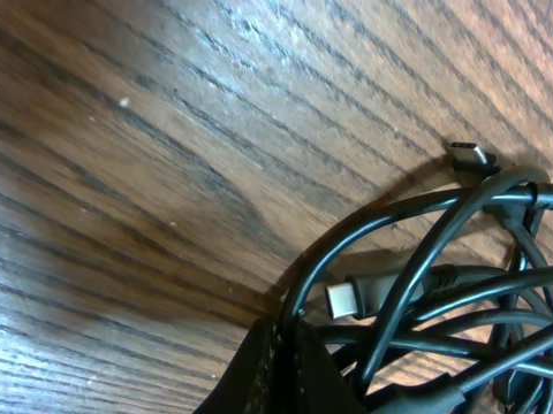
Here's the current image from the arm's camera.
For the point at (542, 213) versus the point at (416, 69), closer to the camera is the point at (416, 69).
Given the point at (126, 39) and the point at (381, 77), the farther one from the lens is the point at (381, 77).
The point at (251, 209) lies at roughly three inches from the camera.
The straight-line distance between the point at (416, 69) and the point at (415, 281) is two inches.
The depth at the point at (145, 320) is three inches.
The distance between the camera and the point at (415, 281) comes out to four inches.
